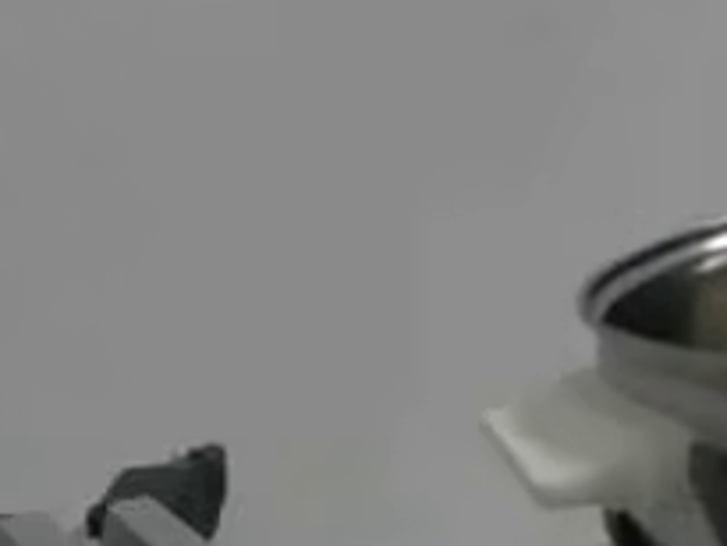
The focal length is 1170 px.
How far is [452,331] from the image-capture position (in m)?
0.672

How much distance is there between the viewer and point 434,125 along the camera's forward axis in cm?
65.0

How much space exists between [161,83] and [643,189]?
279mm

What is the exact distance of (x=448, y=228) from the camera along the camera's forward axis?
0.661 metres

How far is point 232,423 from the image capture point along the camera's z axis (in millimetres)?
668

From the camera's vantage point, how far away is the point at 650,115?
0.661 meters

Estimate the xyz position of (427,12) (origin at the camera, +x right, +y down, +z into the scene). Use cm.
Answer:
(3.6, -14.5, 63.8)

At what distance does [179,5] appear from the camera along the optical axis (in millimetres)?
622

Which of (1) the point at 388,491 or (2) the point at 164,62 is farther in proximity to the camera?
(1) the point at 388,491

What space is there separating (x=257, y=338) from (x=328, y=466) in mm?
86

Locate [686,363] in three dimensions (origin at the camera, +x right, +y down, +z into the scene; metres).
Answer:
(0.082, 0.023, 0.295)

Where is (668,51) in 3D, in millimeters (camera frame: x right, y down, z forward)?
(175, -127, 656)

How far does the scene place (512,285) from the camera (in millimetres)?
670

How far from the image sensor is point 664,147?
26.20 inches

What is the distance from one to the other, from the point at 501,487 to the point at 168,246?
0.239m

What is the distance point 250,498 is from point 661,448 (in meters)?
0.404

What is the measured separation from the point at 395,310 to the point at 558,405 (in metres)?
0.313

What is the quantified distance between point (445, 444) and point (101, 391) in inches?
7.77

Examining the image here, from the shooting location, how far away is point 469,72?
25.44 inches
